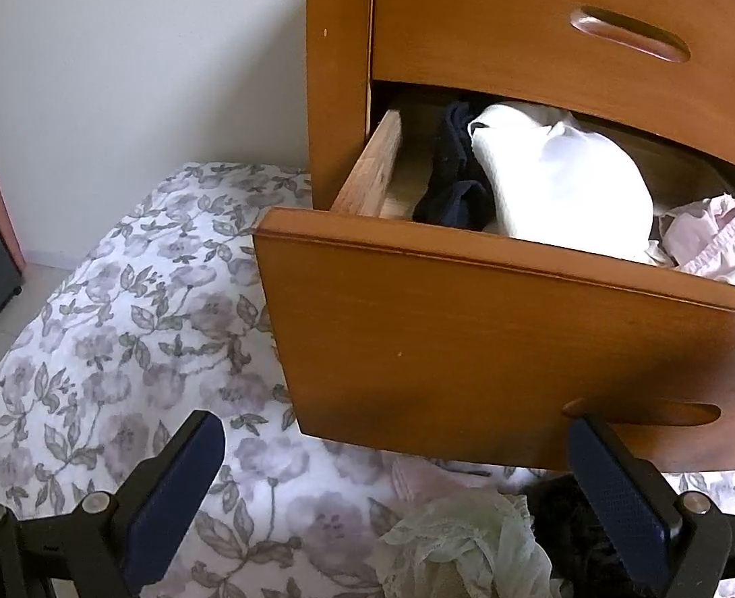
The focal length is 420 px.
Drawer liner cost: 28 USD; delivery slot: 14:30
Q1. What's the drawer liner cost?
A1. 28 USD

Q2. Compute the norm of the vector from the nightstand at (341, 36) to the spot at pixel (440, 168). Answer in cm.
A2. 12.2 cm

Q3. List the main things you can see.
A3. Wooden drawers, fabric items, floral cloth, pale wall, gripper fingers

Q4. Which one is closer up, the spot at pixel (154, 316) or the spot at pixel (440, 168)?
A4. the spot at pixel (440, 168)

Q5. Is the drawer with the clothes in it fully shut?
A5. No, it's open.

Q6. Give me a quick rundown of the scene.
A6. A brown wooden drawer is pulled open with dark, white and pink fabric items inside. Below it is a white surface covering with a grey floral print, with pale green and black fabric lying near the bottom. Two dark gripper fingers reach in from the lower corners.

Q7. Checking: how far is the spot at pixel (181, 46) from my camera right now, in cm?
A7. 64.1 cm

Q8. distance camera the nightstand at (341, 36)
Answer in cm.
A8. 25.4 cm

